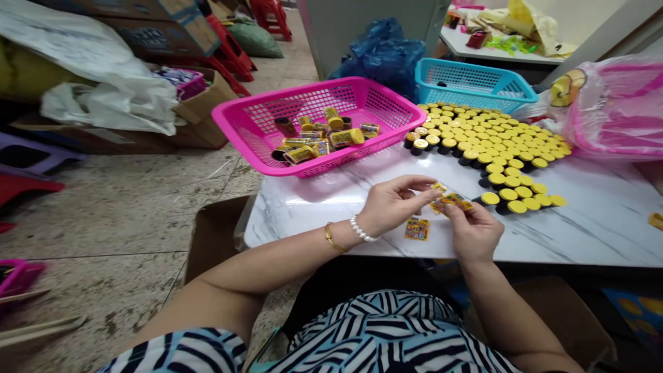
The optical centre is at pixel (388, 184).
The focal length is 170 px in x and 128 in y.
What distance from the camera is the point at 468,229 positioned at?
0.231 metres

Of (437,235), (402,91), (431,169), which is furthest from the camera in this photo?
(402,91)

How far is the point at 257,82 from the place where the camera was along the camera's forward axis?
1.557 m

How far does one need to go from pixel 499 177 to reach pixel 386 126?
315mm

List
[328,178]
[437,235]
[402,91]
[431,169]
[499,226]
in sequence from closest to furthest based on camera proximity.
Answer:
[499,226] < [437,235] < [328,178] < [431,169] < [402,91]

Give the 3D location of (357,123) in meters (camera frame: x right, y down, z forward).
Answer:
(-0.083, -0.216, 0.445)

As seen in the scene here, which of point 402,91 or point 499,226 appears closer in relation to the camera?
point 499,226

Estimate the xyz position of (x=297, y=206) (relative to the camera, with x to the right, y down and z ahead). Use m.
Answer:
(-0.171, 0.052, 0.312)

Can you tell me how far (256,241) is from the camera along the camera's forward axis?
28.0 centimetres

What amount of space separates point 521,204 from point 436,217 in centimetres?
16.1

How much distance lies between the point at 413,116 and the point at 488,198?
274 mm

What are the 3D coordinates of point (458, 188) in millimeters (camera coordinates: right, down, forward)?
(153, 12, 369)

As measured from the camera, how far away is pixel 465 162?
406mm

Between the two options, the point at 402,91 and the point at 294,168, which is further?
the point at 402,91

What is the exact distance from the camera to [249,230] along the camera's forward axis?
0.948ft

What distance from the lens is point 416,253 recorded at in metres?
0.288

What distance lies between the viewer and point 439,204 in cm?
26.7

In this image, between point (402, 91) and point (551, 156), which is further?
point (402, 91)

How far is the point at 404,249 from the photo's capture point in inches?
11.40

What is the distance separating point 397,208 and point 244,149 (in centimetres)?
26.5

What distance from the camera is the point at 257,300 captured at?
0.220 meters

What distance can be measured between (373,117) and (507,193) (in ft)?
1.325

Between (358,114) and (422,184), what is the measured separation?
1.177 ft
